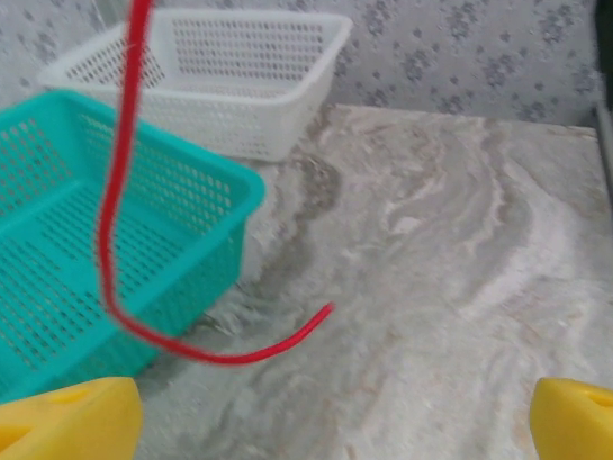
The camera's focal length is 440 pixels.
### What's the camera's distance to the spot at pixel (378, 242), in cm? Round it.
Approximately 44 cm.

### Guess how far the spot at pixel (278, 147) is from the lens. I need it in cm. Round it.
I'd estimate 52 cm.

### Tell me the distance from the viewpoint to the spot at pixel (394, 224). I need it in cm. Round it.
Maybe 46 cm.

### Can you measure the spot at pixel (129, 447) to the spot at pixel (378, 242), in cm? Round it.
I'd say 37 cm.

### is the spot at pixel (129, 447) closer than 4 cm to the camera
no

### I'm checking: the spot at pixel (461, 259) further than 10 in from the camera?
yes

